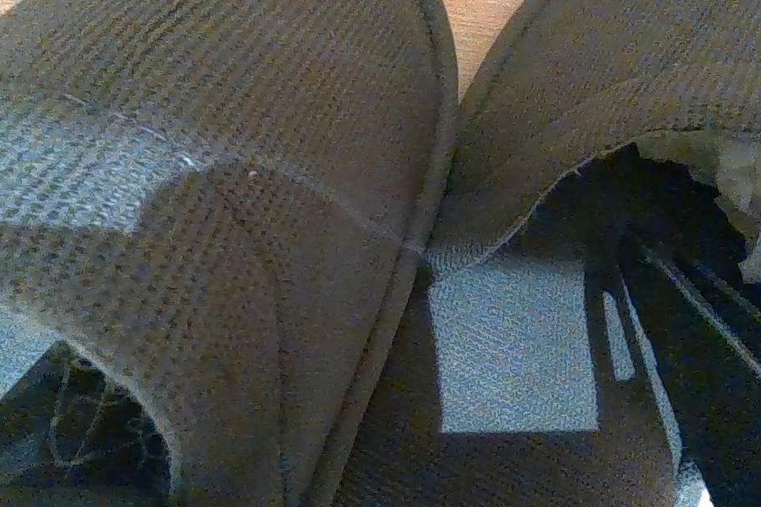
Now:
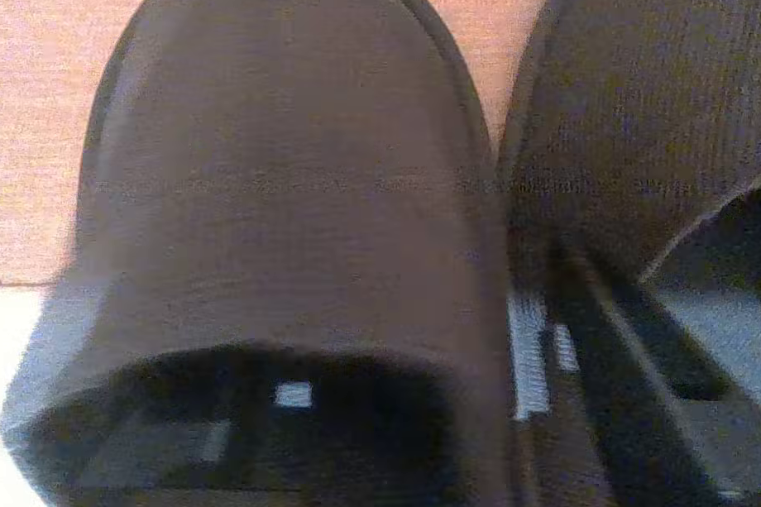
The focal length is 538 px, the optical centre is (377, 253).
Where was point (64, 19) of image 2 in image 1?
out of view
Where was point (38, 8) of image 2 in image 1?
out of view
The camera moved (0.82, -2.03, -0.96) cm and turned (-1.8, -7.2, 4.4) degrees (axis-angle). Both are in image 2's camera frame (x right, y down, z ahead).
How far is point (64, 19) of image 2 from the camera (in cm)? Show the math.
Match in image 1: out of view, so can't triangulate
Estimated depth ≈ 17.7 cm
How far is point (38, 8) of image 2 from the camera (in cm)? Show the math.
Match in image 1: out of view, so can't triangulate
Estimated depth ≈ 17.8 cm
